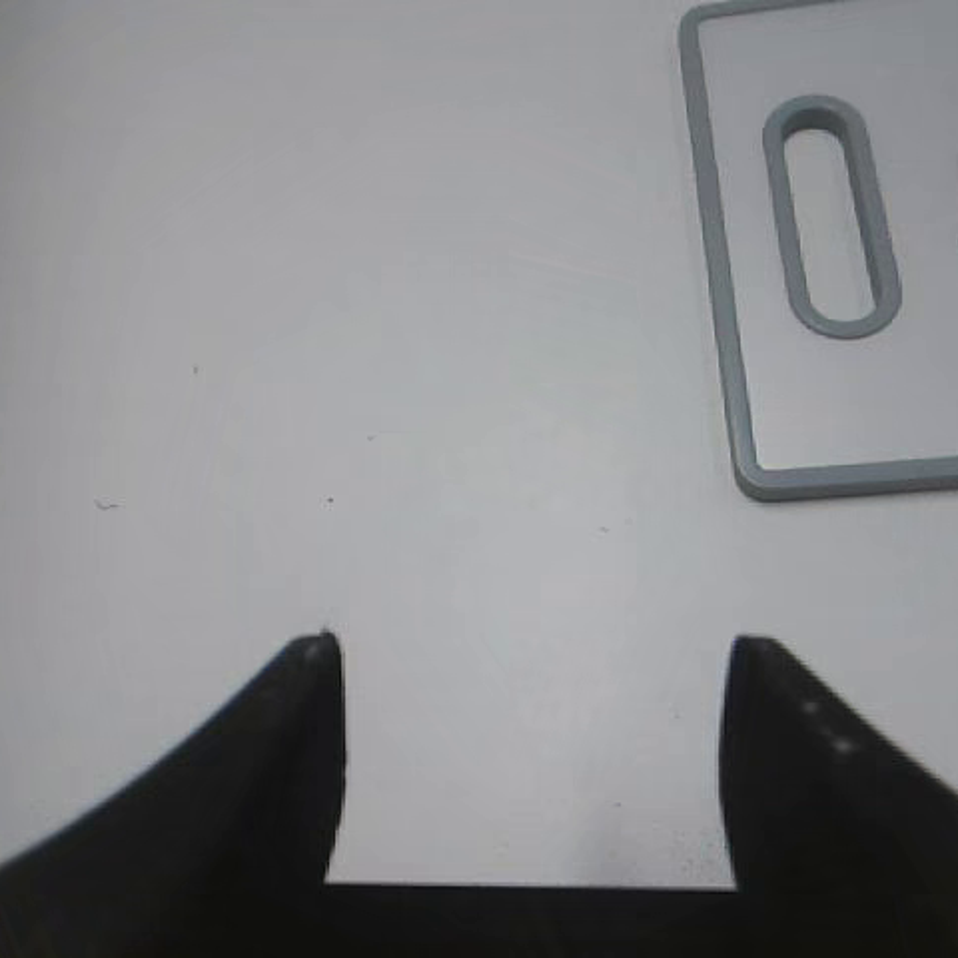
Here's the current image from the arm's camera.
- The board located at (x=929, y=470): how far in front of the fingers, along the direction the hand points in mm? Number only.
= 212
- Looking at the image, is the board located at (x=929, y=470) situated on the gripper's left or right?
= right
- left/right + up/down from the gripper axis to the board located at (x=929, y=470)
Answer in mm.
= right 139 and down 52
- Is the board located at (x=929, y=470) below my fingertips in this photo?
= no
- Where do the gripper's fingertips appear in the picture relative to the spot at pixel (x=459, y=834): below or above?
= above
